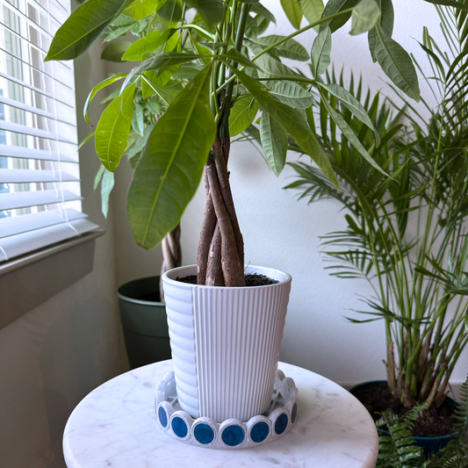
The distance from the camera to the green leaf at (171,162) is 65.1cm.
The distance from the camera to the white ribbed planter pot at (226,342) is 81.6cm.
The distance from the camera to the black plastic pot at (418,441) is 129.7cm.
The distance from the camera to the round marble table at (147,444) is 82.6cm.
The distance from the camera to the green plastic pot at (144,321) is 138.7cm.
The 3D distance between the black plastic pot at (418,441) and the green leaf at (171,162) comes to 90.8cm.
